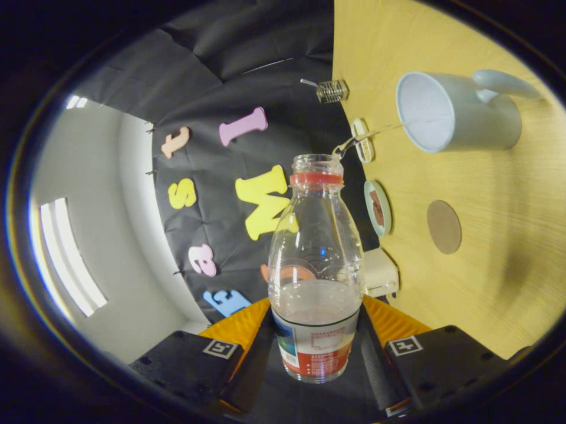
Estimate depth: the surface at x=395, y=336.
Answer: It's 2.5 inches away.
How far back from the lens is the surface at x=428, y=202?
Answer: It's about 10.0 inches away.
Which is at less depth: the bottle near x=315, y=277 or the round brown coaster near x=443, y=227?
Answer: The bottle is in front.
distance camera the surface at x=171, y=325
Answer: 53.3 inches from the camera.
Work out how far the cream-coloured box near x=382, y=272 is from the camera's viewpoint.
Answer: Depth: 19.7 inches.
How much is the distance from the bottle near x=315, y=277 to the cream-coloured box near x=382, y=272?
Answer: Roughly 20.5 inches in a straight line.
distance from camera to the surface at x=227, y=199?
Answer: Roughly 40.9 inches.
